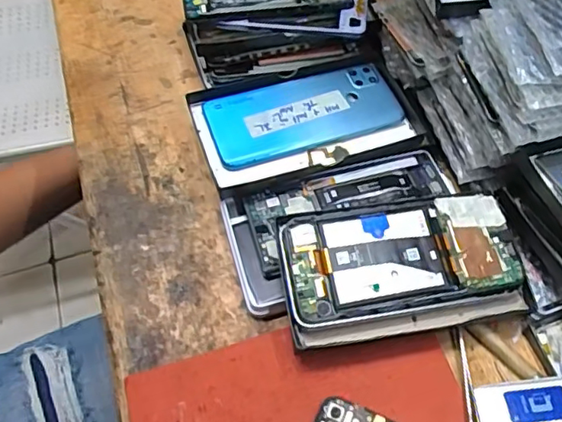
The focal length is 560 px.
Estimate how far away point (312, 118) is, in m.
0.475
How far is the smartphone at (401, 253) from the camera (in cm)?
38.8
